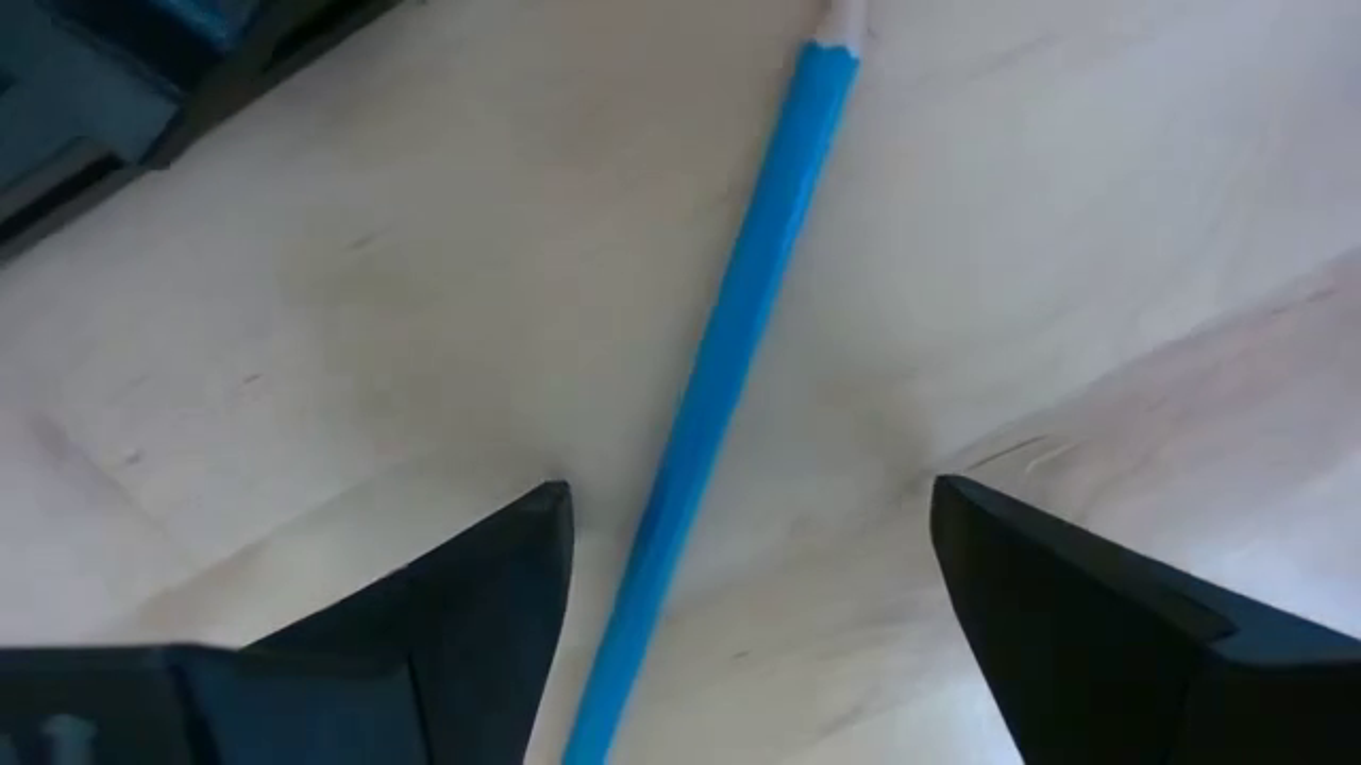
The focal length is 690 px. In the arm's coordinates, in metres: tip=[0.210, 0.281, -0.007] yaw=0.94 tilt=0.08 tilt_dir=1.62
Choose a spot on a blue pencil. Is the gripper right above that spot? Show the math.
Blue pencil: at (732, 364)
Spot straight below the gripper: (751, 509)
Gap right in the image ≈ -0.004 m
Gap up in the image ≈ 0.026 m
Image right, in the arm's axes = (cos(yaw), sin(yaw)) = (cos(0.94), sin(0.94)) = (0.590, 0.808)
Image up, in the arm's axes = (-sin(yaw), cos(yaw)) = (-0.808, 0.590)
Move = gap right × image right + gap up × image up = -0.004 × (0.590, 0.808) + 0.026 × (-0.808, 0.590) = (-0.023, 0.012) m
Target = tip + move = (0.210, 0.281) + (-0.023, 0.012) = (0.187, 0.293) m
Length of the move = √((-0.023)² + 0.012²) = 0.026 m
Lined up (within 0.02 m)? 0.026 ≥ 0.02, so no
